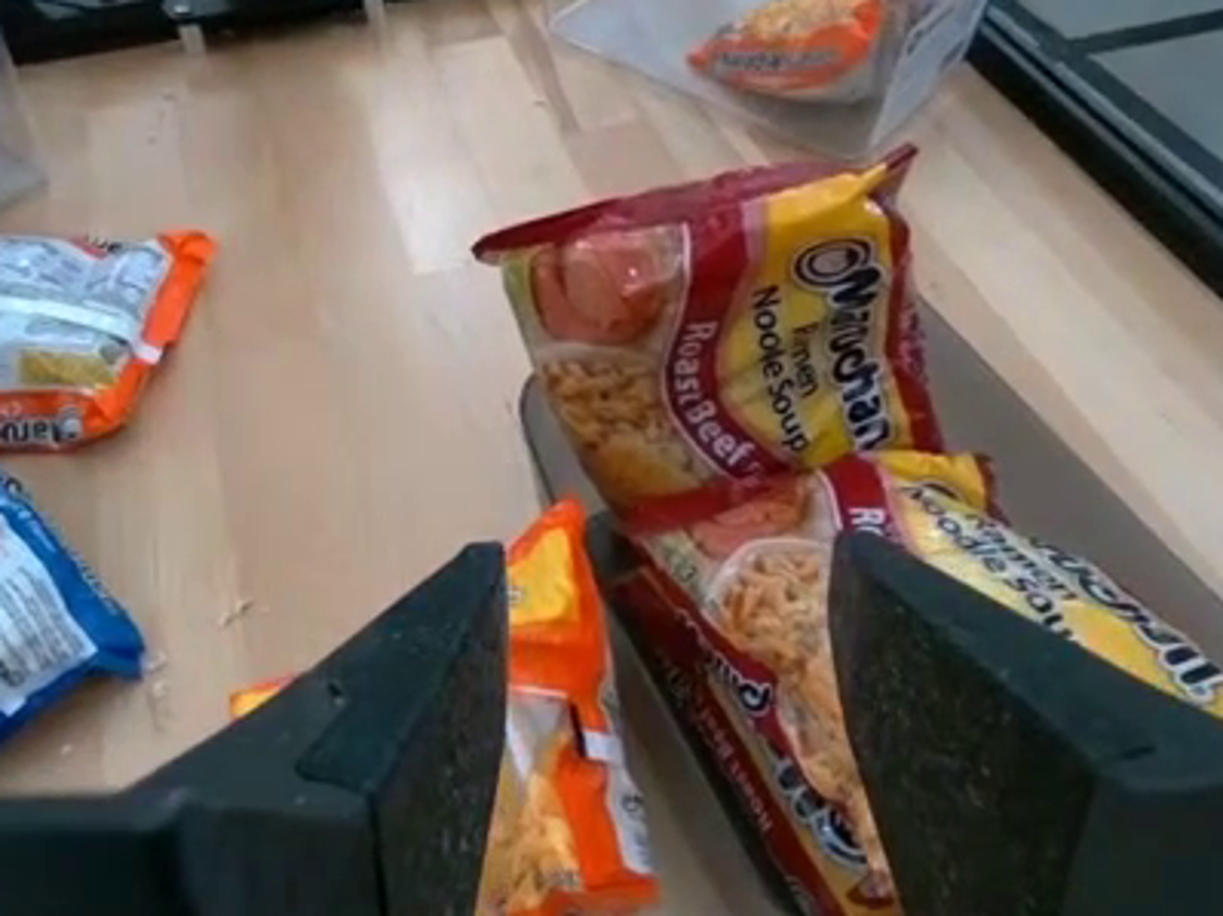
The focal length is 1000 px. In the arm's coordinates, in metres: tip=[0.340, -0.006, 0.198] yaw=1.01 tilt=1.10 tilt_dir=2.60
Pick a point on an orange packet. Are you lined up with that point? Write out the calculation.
Orange packet: pixel (562, 718)
Where the gripper would land if it went straight down: below the picture
Error right in the picture ≈ -0.019 m
Error up in the picture ≈ 0.055 m
Picture right, in the arm's axes = (cos(yaw), sin(yaw)) = (cos(1.01), sin(1.01)) = (0.532, 0.847)
Picture up, in the arm's axes = (-sin(yaw), cos(yaw)) = (-0.847, 0.532)
Move = error right × picture right + error up × picture up = -0.019 × (0.532, 0.847) + 0.055 × (-0.847, 0.532) = (-0.057, 0.013) m
New position = tip + move = (0.340, -0.006) + (-0.057, 0.013) = (0.283, 0.007) m
Length of the move = √((-0.057)² + 0.013²) = 0.058 m
Lined up (within 0.02 m)? 0.058 ≥ 0.02, so no
